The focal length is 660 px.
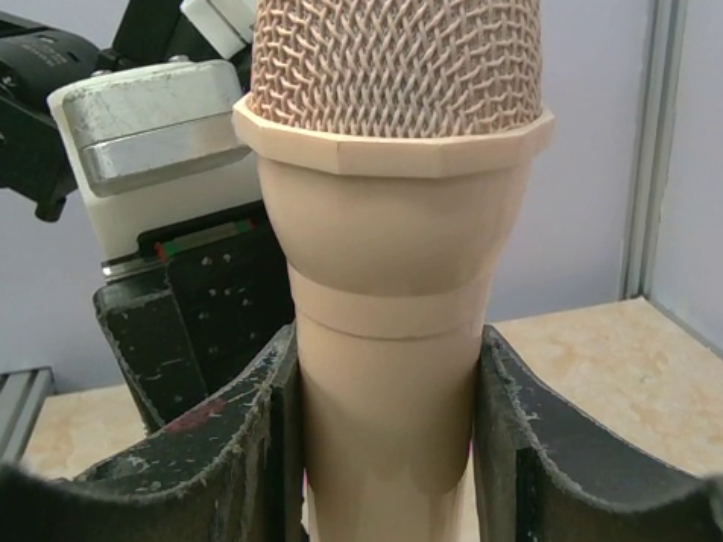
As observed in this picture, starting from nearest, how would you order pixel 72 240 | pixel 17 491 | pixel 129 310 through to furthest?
pixel 17 491
pixel 129 310
pixel 72 240

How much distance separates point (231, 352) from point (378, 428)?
0.343ft

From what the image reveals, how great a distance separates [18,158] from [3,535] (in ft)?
0.85

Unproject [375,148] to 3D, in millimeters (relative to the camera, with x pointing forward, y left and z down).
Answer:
(88, -2, -17)

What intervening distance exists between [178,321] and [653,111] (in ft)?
2.35

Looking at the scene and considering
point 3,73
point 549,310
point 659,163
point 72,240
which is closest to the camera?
point 3,73

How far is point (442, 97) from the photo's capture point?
8.9 cm

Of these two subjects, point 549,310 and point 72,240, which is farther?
point 549,310

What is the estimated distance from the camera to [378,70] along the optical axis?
8.9cm

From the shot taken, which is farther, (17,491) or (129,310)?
(129,310)

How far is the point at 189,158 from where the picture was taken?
184 millimetres

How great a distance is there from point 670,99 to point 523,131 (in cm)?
75.8

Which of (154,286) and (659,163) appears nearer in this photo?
(154,286)

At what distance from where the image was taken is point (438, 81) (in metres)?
0.09

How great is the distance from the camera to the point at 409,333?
10.7 cm

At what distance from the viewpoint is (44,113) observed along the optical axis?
0.26 m

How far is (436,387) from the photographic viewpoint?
11.5 cm

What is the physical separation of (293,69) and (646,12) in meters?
0.76

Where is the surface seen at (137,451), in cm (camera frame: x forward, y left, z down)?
(8.5, 2.8, 2.2)

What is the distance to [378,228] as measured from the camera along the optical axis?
9.5 cm

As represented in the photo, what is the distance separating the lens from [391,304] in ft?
0.34

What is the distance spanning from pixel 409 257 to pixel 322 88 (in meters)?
0.03

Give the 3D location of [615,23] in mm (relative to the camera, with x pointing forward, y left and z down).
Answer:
(720, -291, -283)
